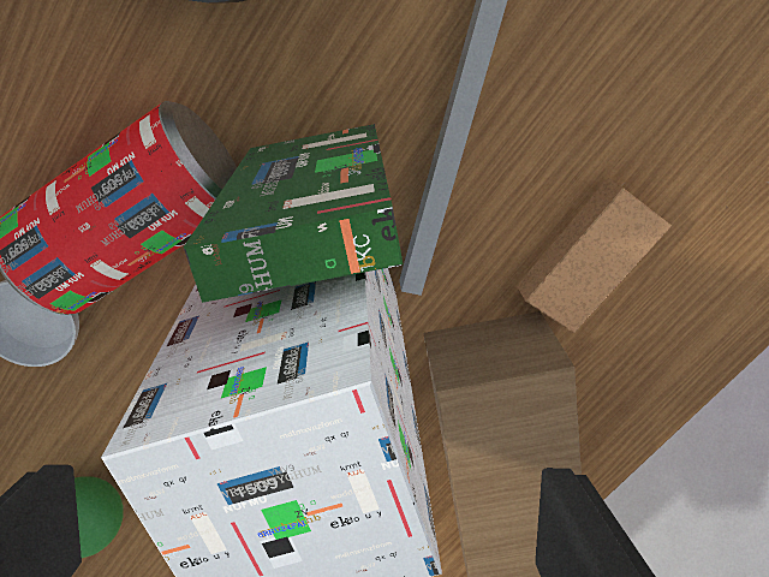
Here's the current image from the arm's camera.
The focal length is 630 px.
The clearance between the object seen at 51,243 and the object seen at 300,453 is 0.3 inches.
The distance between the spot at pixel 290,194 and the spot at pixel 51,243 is 5.7 inches.
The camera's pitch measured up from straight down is 25 degrees.
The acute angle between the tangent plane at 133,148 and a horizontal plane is 44 degrees.
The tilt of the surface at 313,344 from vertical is 0 degrees.
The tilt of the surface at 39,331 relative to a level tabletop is 0 degrees.
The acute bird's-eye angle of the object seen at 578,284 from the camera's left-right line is 55 degrees.
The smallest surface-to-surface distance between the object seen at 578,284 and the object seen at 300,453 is 3.1 inches.
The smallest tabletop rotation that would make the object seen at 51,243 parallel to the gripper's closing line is 33 degrees.
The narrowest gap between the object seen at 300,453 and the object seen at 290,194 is 0.3 inches.
